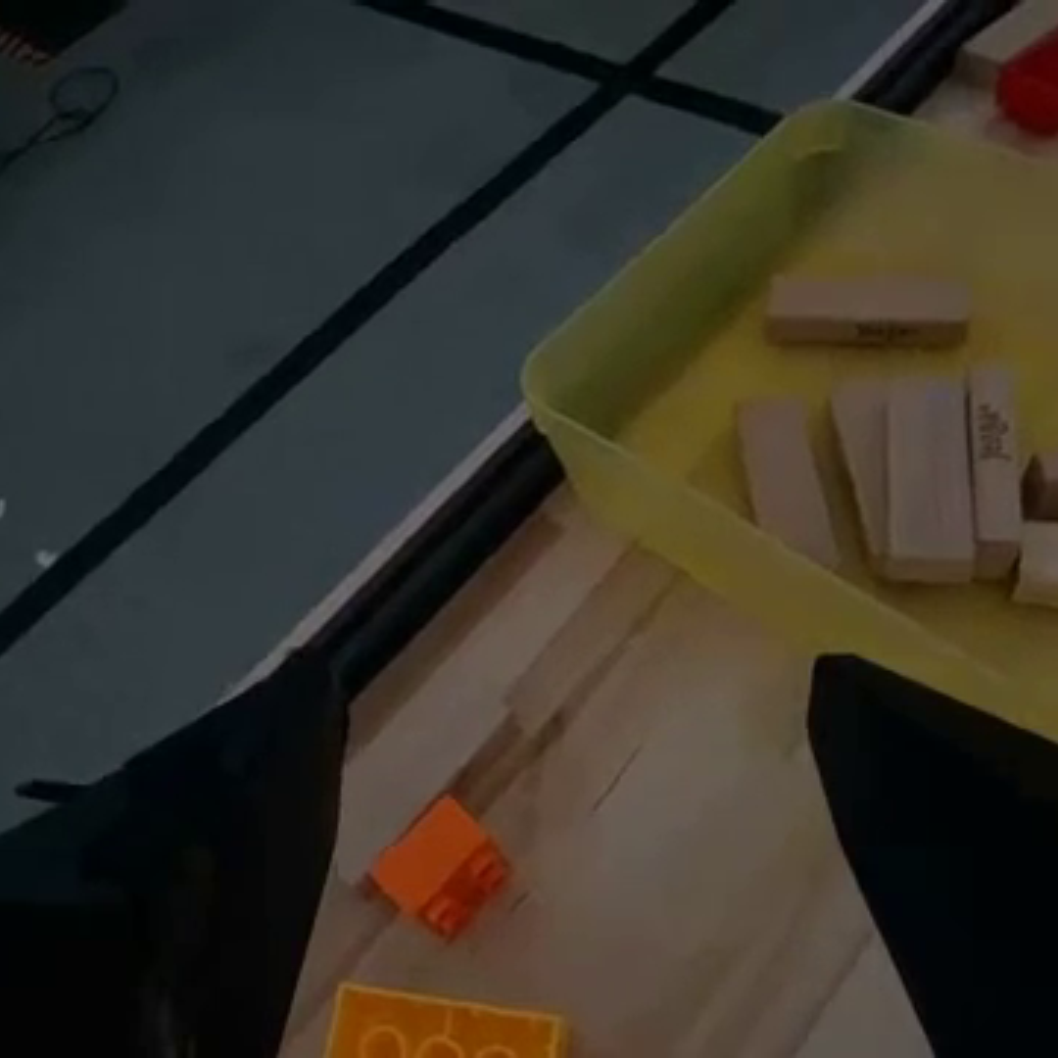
check: width of the plain tan wooden block at (930, 474) < 4.2cm? Write 1 for yes and 0 for no. 1
Could you check which is nearer to the camera, the wooden Jenga block at (886, 310) or the plain tan wooden block at (930, 474)? Tell me briefly. It looks like the plain tan wooden block is nearer.
